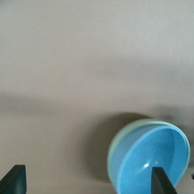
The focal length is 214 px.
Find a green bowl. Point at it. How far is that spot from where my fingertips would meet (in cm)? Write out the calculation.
Where the fingertips would meet: pixel (89, 177), depth ≈ 16.4 cm
Green bowl: pixel (114, 152), depth ≈ 31.5 cm
Ahead = object depth − fingertip depth = 31.5 − 16.4 = 15.1 cm
Right of the fingertips ≈ 2.8 cm
Down from the fingertips ≈ 2.0 cm
Total distance = √(ahead² + right² + down²) = √(15.1² + 2.8² + 2.0²) = 15.5 cm
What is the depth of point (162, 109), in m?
0.365
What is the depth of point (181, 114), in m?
0.375
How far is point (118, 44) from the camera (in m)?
0.320
